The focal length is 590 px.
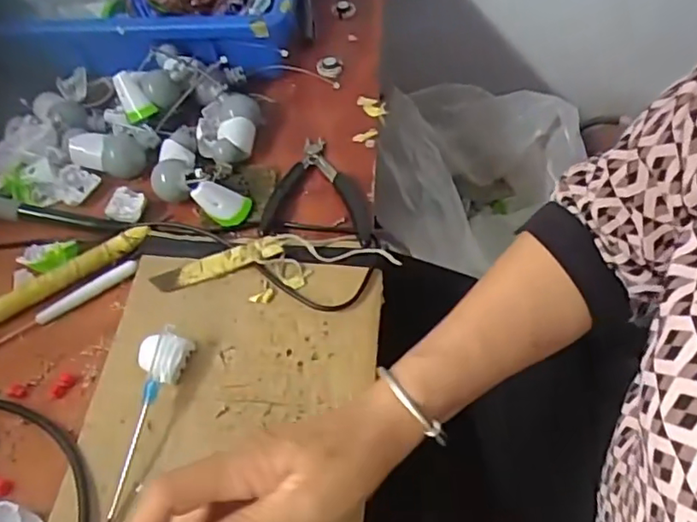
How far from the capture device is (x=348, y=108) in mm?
556

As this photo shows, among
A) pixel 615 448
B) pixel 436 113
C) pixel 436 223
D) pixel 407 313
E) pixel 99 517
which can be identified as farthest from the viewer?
pixel 436 113

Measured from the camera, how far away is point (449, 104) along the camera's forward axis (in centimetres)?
81.0

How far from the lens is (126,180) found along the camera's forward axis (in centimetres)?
51.5

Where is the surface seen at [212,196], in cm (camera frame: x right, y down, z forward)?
(-10.7, -5.1, 46.4)

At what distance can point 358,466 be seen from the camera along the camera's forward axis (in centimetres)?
27.5

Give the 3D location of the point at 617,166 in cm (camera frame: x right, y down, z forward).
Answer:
(15.0, -5.3, 32.9)

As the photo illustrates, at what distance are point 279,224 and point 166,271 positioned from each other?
0.095 metres

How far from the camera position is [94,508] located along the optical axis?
0.359 metres

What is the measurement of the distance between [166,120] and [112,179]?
75mm

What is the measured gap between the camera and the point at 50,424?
1.292ft

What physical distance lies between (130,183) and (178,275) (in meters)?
0.115

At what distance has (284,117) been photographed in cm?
55.2

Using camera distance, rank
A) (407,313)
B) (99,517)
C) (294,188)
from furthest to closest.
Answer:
(407,313)
(294,188)
(99,517)

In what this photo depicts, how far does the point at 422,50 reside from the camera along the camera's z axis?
0.868 metres

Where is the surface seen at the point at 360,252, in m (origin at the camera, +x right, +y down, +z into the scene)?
(0.009, -0.006, 0.452)

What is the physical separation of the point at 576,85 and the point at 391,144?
1.838ft

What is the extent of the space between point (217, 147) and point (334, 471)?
0.326 metres

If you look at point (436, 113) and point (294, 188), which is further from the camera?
point (436, 113)

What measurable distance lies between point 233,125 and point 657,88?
96.6 centimetres

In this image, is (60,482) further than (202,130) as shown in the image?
No

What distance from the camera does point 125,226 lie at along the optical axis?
48.1 centimetres

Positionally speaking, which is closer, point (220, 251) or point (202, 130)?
point (220, 251)
